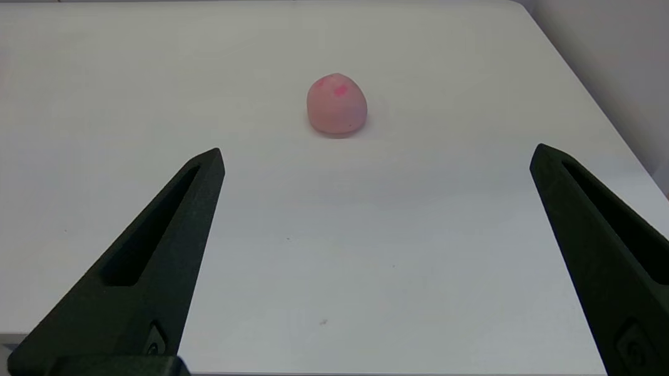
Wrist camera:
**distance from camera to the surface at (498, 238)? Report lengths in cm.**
31.2 cm

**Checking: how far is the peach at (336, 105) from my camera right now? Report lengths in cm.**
38.0 cm

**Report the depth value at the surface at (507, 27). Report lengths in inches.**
22.4 in

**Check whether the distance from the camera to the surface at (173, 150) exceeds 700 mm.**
no

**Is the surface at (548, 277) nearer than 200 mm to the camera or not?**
no

